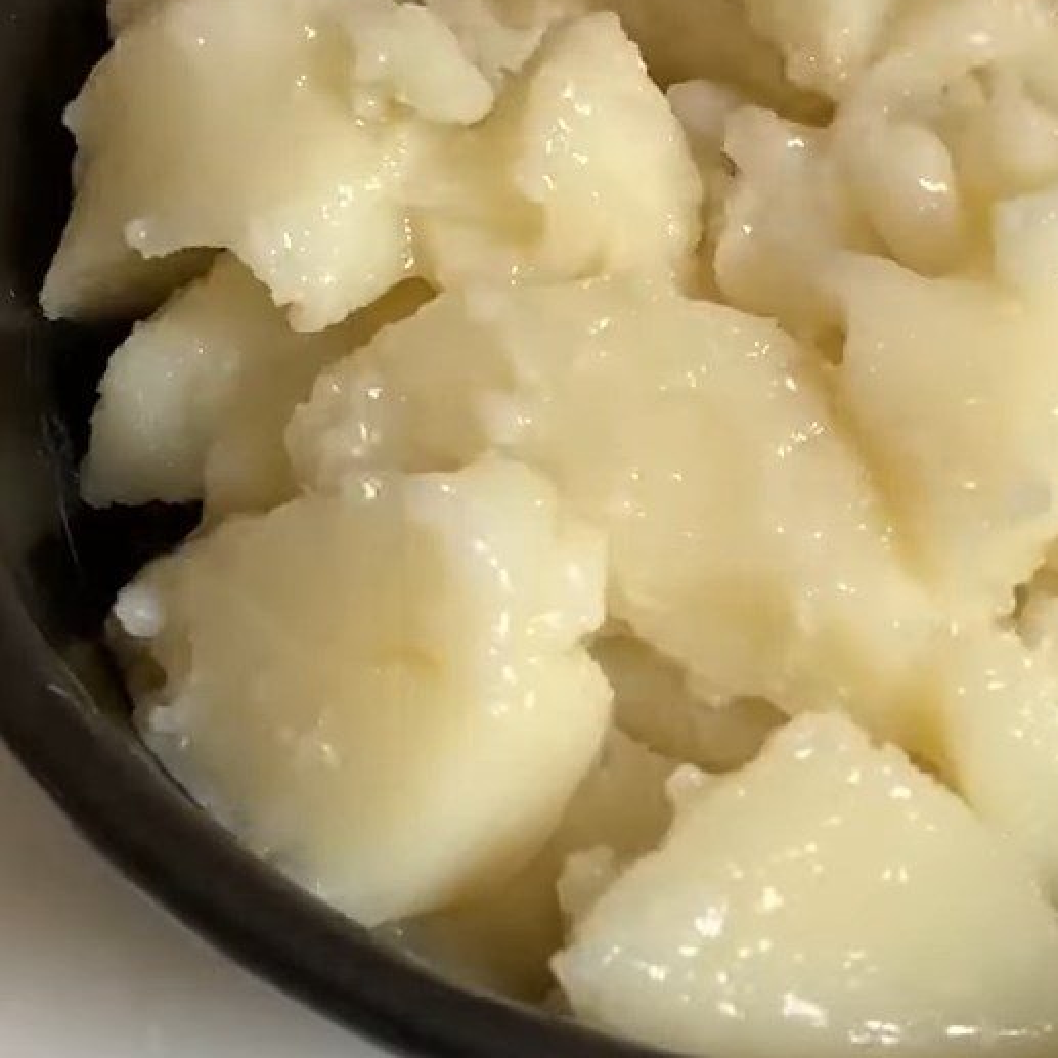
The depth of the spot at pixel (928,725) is 351 mm.
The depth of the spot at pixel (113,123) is 376 mm.
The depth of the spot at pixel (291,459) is 361 mm.
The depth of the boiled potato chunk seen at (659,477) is 355 mm.
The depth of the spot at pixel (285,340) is 375 mm.
